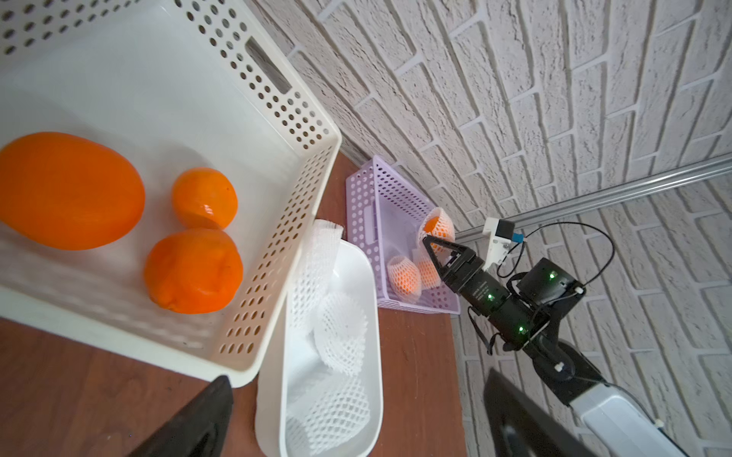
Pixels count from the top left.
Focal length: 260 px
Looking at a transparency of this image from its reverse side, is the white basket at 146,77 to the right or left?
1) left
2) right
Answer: 2
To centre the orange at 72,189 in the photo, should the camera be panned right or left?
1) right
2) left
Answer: 2
